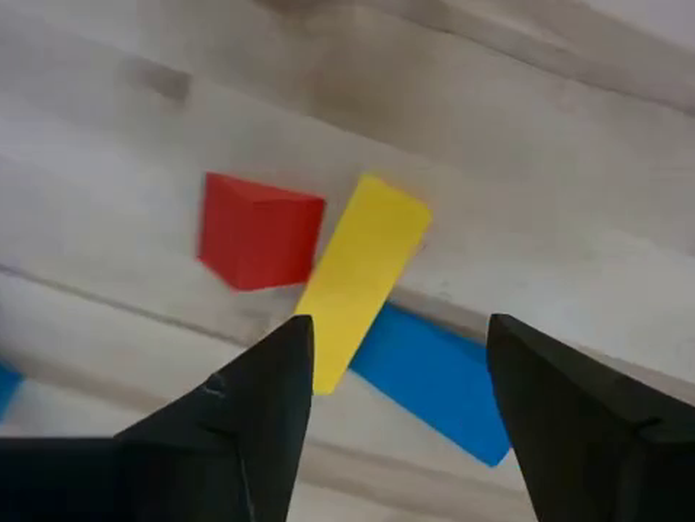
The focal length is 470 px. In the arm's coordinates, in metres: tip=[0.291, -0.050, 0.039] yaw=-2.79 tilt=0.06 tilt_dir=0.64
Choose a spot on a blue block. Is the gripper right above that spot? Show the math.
Blue block: at (435, 380)
Where the gripper would land: (409, 271)
Offset right in the image ≈ 0.011 m
Offset up in the image ≈ -0.042 m
Image right, in the arm's axes = (cos(yaw), sin(yaw)) = (cos(-2.79), sin(-2.79)) = (-0.939, -0.344)
Image up, in the arm's axes = (-sin(yaw), cos(yaw)) = (0.344, -0.939)
Move = offset right × image right + offset up × image up = 0.011 × (-0.939, -0.344) + (-0.042) × (0.344, -0.939) = (-0.025, 0.036) m
Goal = tip + move = (0.291, -0.050) + (-0.025, 0.036) = (0.266, -0.014) m
Distance to move = √((-0.025)² + 0.036²) = 0.044 m
Lined up (within 0.02 m)? 0.044 ≥ 0.02, so no
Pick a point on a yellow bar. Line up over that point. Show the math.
Yellow bar: at (358, 281)
Where the gripper would land: (409, 271)
Offset right in the image ≈ -0.016 m
Offset up in the image ≈ -0.003 m
Image right, in the arm's axes = (cos(yaw), sin(yaw)) = (cos(-2.79), sin(-2.79)) = (-0.939, -0.344)
Image up, in the arm's axes = (-sin(yaw), cos(yaw)) = (0.344, -0.939)
Move = offset right × image right + offset up × image up = -0.016 × (-0.939, -0.344) + (-0.003) × (0.344, -0.939) = (0.014, 0.008) m
Goal = tip + move = (0.291, -0.050) + (0.014, 0.008) = (0.305, -0.042) m
Distance to move = √(0.014² + 0.008²) = 0.016 m
Lined up before moving (within 0.02 m)? 0.016 < 0.02, so yes
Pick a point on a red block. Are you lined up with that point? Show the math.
Red block: at (256, 230)
Where the gripper would land: (409, 271)
Offset right in the image ≈ -0.048 m
Offset up in the image ≈ 0.012 m
Image right, in the arm's axes = (cos(yaw), sin(yaw)) = (cos(-2.79), sin(-2.79)) = (-0.939, -0.344)
Image up, in the arm's axes = (-sin(yaw), cos(yaw)) = (0.344, -0.939)
Move = offset right × image right + offset up × image up = -0.048 × (-0.939, -0.344) + 0.012 × (0.344, -0.939) = (0.049, 0.005) m
Goal = tip + move = (0.291, -0.050) + (0.049, 0.005) = (0.340, -0.045) m
Distance to move = √(0.049² + 0.005²) = 0.049 m
Lined up (within 0.02 m)? 0.049 ≥ 0.02, so no
